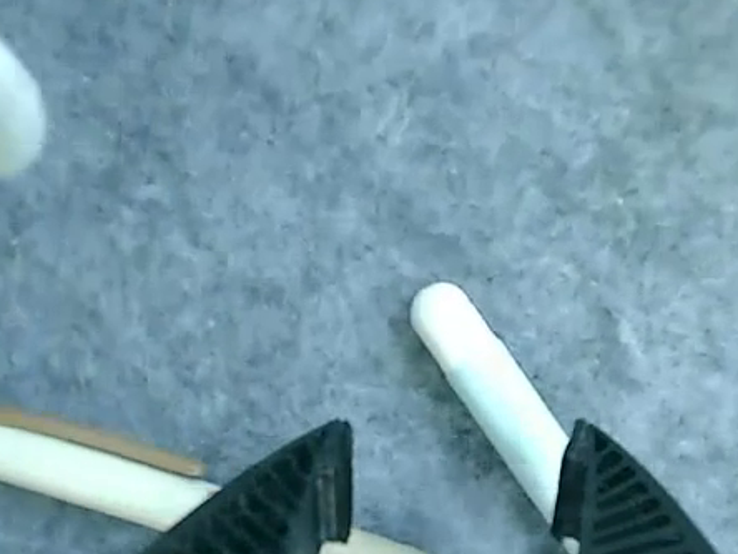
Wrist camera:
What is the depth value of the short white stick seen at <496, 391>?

About 13.1 cm.

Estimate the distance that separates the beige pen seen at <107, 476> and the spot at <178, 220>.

About 4.7 cm.

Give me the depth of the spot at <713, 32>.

About 13.4 cm.

